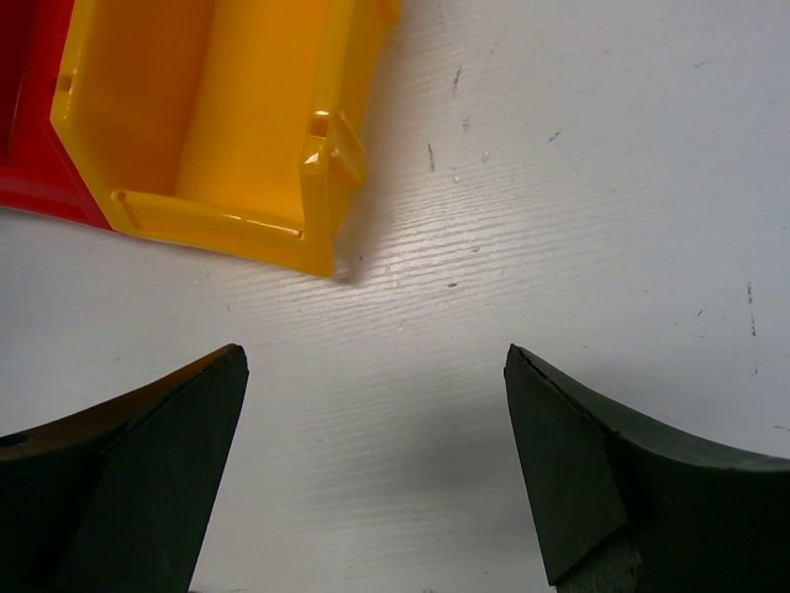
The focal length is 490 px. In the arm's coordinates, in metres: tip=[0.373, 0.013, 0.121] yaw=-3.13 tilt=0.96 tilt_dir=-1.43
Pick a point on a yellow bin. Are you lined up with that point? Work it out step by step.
Yellow bin: pixel (224, 113)
Going straight down, the gripper lands at: (420, 348)
Error right in the picture ≈ -0.109 m
Error up in the picture ≈ 0.131 m
Picture right, in the arm's axes = (cos(yaw), sin(yaw)) = (cos(-3.13), sin(-3.13)) = (-1.000, -0.012)
Picture up, in the arm's axes = (-sin(yaw), cos(yaw)) = (0.012, -1.000)
Move = error right × picture right + error up × picture up = -0.109 × (-1.000, -0.012) + 0.131 × (0.012, -1.000) = (0.111, -0.130) m
Goal = tip + move = (0.373, 0.013) + (0.111, -0.130) = (0.484, -0.117) m
Length of the move = √(0.111² + (-0.130)²) = 0.171 m
Lined up (within 0.02 m)? 0.171 ≥ 0.02, so no
